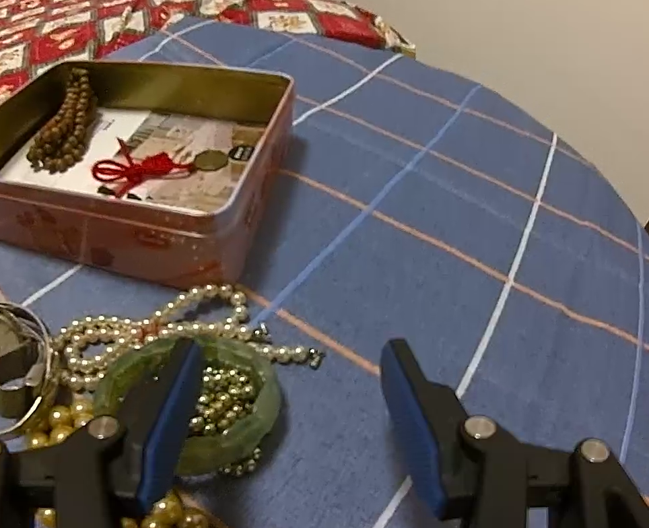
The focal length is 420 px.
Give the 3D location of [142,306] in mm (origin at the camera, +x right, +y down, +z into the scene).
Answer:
(-85, 21, 179)

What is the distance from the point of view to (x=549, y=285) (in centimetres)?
21.6

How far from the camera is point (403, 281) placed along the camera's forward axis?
0.209 meters

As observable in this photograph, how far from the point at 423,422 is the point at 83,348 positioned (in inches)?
5.81

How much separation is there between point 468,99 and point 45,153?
0.369 metres

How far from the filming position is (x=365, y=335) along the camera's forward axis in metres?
0.185

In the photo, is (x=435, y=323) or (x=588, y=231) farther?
(x=588, y=231)

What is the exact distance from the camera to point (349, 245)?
0.222 meters

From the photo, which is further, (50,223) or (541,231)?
(541,231)

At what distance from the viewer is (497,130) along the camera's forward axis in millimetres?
328

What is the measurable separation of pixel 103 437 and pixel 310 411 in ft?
0.322

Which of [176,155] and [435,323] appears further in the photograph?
[176,155]

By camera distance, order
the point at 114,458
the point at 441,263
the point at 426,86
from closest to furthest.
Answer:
the point at 114,458 < the point at 441,263 < the point at 426,86

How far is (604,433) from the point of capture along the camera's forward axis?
0.501ft

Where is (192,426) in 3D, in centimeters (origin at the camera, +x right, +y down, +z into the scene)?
(-4.4, 5.6, 12.9)

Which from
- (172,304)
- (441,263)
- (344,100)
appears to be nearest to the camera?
(172,304)

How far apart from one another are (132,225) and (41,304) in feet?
0.228

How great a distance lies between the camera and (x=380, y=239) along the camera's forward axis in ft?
0.746

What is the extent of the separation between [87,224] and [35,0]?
93.1cm

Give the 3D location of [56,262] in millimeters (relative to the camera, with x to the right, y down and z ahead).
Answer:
(-143, 1, 187)

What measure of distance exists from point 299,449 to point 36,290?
0.151m

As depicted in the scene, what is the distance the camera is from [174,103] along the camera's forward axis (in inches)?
11.09

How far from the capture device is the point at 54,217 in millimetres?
166
